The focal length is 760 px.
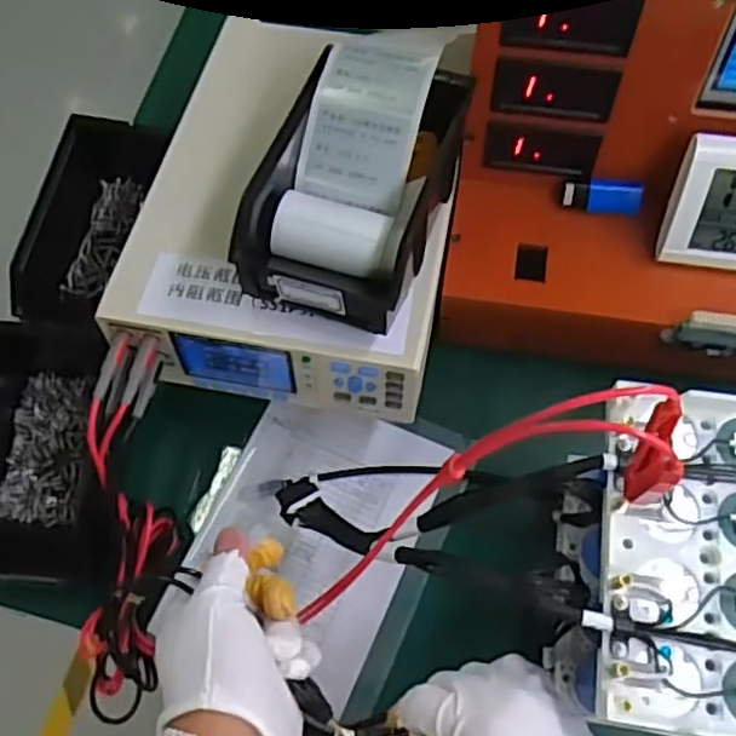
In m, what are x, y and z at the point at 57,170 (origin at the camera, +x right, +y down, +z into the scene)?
(-0.253, -0.161, 0.617)

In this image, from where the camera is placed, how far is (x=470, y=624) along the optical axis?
50.5cm

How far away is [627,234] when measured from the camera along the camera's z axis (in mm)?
548

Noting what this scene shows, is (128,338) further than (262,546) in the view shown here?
Yes

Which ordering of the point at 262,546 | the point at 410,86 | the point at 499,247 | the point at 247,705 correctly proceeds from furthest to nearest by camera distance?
1. the point at 499,247
2. the point at 410,86
3. the point at 262,546
4. the point at 247,705

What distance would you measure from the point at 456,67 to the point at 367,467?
29.4cm

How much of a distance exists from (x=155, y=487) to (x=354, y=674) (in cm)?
20.7

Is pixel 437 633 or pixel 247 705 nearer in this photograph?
pixel 247 705

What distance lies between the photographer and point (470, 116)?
0.532 metres

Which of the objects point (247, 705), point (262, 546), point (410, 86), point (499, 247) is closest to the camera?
point (247, 705)

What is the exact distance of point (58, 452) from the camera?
58.9 cm

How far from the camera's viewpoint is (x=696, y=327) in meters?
0.504

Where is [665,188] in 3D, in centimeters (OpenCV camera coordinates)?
(20.8, -12.6, 53.0)

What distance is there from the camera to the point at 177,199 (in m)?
0.543

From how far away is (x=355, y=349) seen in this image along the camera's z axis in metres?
0.479

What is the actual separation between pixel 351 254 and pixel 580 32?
7.69 inches

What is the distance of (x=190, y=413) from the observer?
0.592 meters

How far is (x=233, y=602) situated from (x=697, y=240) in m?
0.380

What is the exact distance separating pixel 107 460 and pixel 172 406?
0.104 metres

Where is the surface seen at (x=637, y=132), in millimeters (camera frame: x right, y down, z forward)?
(182, -159, 513)

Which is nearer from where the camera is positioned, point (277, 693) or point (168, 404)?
point (277, 693)

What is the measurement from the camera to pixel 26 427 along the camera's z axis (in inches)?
23.44

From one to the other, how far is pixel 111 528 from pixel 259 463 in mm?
121
